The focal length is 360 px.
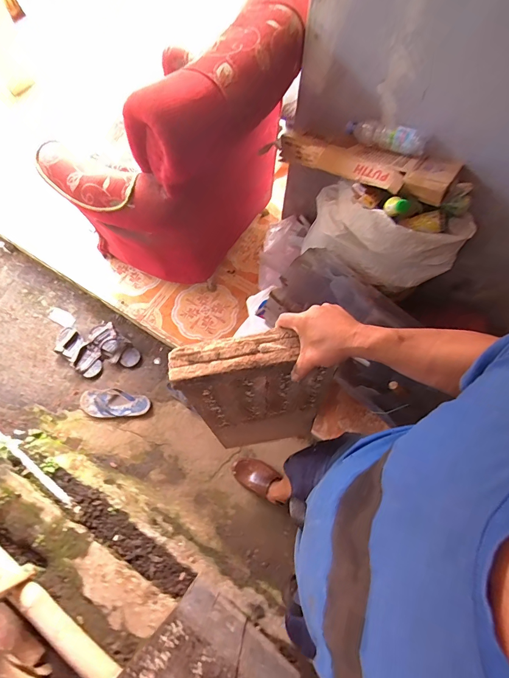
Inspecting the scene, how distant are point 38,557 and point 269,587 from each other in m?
0.775

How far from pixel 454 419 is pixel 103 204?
3.652 feet

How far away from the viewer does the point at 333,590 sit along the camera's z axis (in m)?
0.338

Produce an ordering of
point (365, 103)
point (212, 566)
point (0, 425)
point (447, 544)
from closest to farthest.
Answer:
point (447, 544)
point (365, 103)
point (212, 566)
point (0, 425)

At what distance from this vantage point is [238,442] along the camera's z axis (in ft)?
3.759

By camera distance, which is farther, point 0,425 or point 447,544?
point 0,425

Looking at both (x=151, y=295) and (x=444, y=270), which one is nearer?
(x=444, y=270)

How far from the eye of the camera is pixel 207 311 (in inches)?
62.41

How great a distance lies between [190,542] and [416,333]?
1121mm

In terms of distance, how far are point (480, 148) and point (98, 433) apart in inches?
64.16

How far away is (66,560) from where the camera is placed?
3.735 feet

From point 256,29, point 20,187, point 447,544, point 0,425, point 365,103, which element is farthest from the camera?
point 20,187

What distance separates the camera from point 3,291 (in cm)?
169.2

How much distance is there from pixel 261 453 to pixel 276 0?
1439 millimetres

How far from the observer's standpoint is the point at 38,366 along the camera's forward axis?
153.2 cm

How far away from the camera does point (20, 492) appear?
121.4cm

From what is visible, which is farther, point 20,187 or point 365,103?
point 20,187

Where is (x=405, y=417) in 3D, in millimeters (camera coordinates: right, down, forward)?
(470, 243, 1109)

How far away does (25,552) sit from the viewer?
1172 mm

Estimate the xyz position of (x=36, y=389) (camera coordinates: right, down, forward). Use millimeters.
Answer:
(-916, 211, 1498)

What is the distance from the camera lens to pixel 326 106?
3.763 ft

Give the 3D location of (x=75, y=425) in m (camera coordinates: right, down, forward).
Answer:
(-0.731, 0.353, 1.455)

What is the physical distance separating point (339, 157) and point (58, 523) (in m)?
1.445
